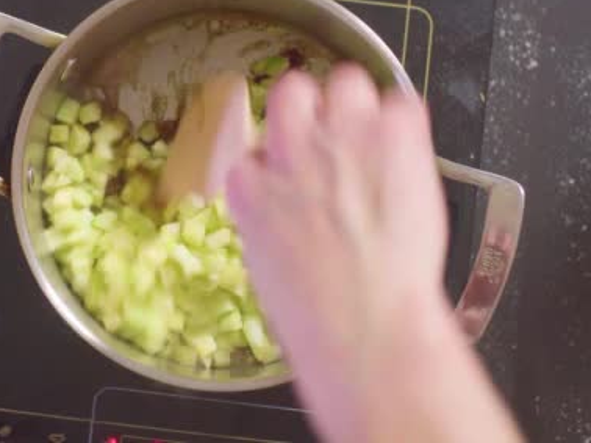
Estimate the camera's range to the wooden spoon. Tell me briefly.

64.3 centimetres from the camera.

